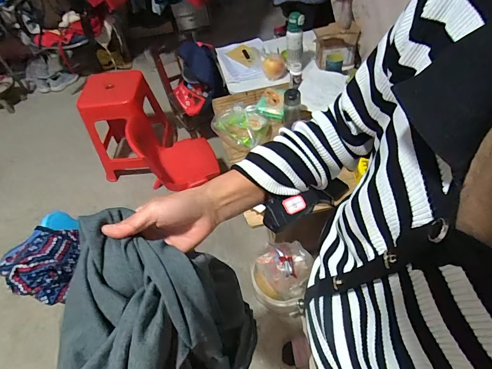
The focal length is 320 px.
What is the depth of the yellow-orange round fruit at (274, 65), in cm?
144.4
